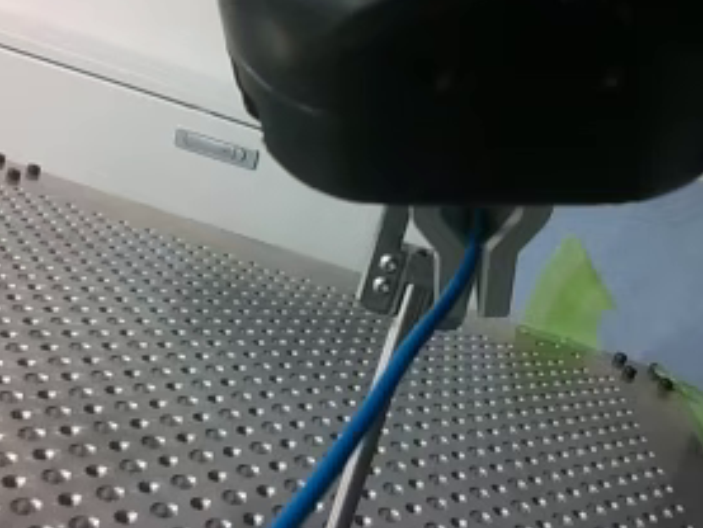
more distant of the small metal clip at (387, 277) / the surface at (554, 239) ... The surface at (554, 239)
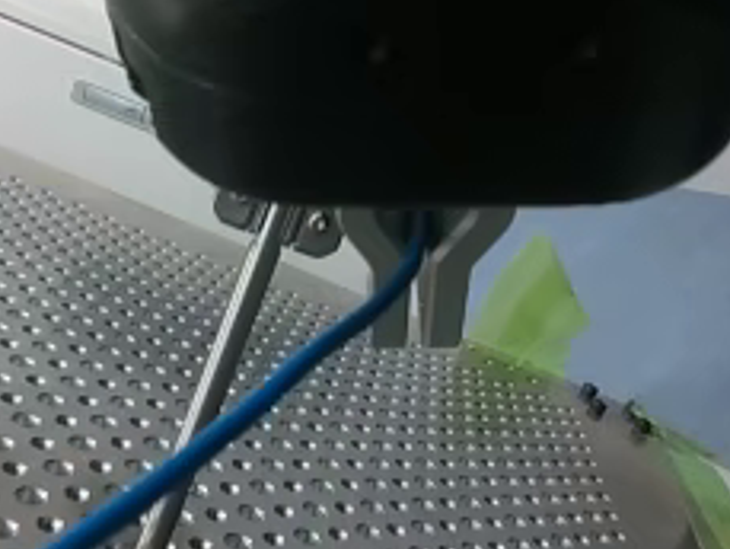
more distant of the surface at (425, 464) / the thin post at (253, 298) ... The surface at (425, 464)
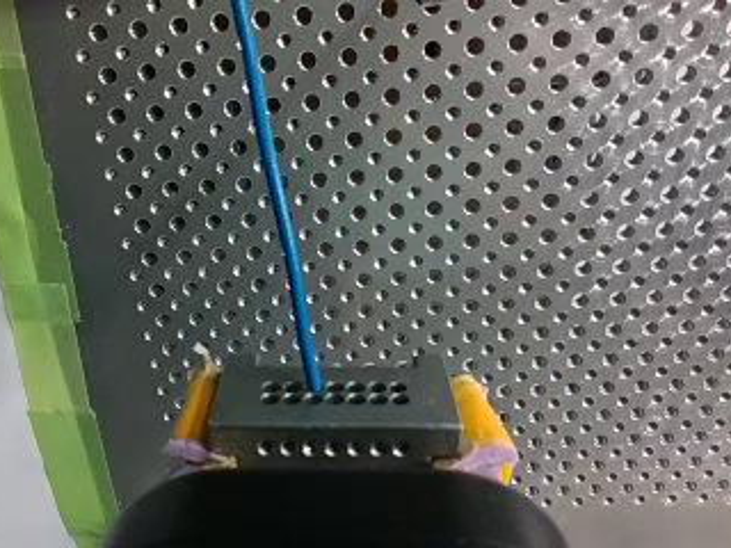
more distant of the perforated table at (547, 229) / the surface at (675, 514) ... The surface at (675, 514)
